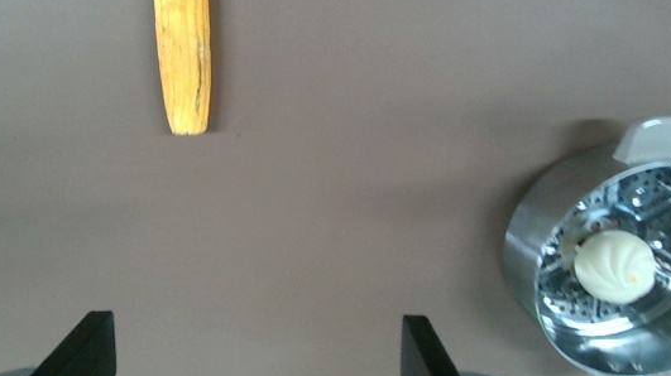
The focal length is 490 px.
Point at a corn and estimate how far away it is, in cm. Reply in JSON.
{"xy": [181, 52], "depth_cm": 45.2}
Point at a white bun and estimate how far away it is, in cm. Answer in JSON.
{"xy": [610, 264], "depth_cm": 51.5}
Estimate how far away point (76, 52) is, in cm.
49.2
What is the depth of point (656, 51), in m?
0.502
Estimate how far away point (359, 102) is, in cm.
51.0
